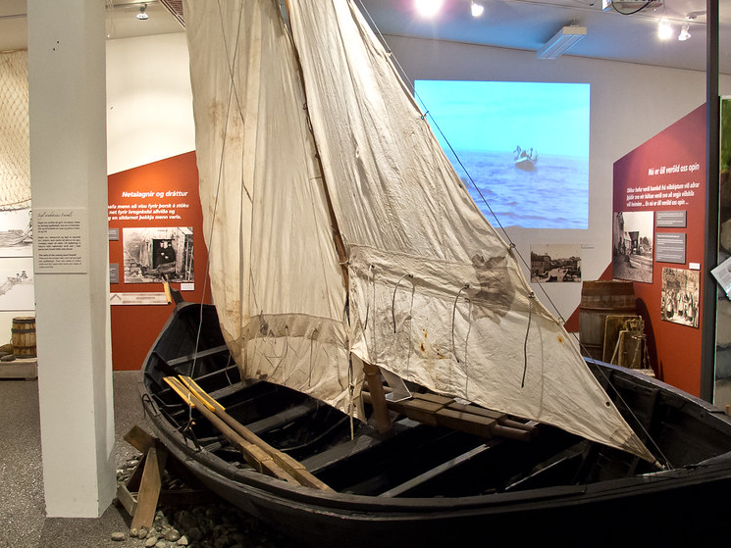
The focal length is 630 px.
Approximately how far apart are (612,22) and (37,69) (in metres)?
4.67

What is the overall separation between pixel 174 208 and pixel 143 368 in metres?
2.96

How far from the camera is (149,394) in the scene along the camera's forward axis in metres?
3.89

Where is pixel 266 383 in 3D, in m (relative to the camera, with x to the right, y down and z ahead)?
(-0.73, 0.81, 4.63)

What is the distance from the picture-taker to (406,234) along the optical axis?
10.0ft

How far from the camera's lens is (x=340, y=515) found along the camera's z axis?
2.25 m

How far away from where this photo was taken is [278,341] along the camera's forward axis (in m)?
4.11

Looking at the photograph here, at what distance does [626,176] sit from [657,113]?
1536mm

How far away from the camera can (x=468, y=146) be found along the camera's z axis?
6.77 metres

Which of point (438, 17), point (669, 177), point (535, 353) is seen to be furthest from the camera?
point (438, 17)

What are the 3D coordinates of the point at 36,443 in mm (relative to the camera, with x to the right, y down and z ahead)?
(-2587, 1339, 4968)

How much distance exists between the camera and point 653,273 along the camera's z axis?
530cm

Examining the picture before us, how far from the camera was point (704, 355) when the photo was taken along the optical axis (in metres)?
4.58

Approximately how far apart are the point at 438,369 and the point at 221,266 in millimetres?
2097

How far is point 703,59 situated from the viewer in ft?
21.2

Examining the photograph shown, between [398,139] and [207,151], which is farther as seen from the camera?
[207,151]

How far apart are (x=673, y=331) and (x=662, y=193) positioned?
1.13 m

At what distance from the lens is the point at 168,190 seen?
6.82m

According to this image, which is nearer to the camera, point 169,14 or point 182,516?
point 182,516

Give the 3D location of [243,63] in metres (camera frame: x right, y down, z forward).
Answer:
(-0.78, -1.34, 4.09)

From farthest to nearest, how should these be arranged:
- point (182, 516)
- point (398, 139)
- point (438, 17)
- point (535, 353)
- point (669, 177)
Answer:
1. point (438, 17)
2. point (669, 177)
3. point (182, 516)
4. point (398, 139)
5. point (535, 353)

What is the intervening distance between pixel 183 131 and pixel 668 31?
15.9 ft

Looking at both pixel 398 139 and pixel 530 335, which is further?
pixel 398 139
